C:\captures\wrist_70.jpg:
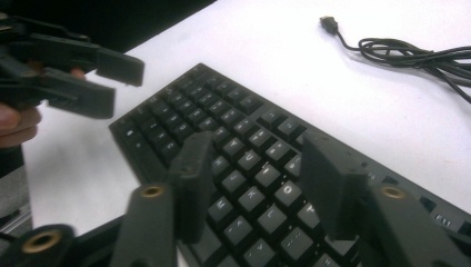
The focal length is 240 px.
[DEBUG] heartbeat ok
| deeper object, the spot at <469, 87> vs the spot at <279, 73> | The spot at <279, 73> |
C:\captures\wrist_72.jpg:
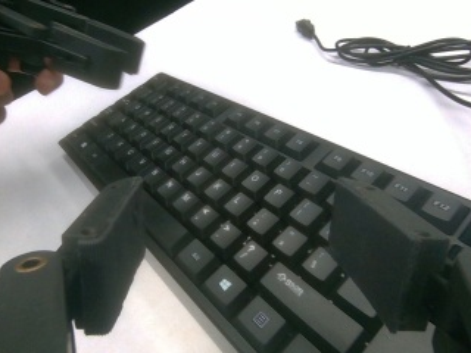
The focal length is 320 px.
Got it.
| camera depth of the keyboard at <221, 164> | 0.217 m |
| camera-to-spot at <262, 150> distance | 0.213 m |
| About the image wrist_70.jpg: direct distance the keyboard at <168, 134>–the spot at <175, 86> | 0.069 m |
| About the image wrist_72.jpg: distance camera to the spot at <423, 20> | 0.334 m |
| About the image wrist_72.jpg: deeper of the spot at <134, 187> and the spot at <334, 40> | The spot at <334, 40> |
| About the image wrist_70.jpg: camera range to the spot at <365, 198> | 0.069 m |
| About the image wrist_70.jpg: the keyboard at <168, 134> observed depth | 0.226 m |
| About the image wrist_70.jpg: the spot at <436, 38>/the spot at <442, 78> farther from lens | The spot at <436, 38> |
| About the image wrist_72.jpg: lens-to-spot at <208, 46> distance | 0.400 m |
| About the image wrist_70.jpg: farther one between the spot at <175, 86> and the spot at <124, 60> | The spot at <175, 86> |
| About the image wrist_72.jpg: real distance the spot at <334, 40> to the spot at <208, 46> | 0.151 m |
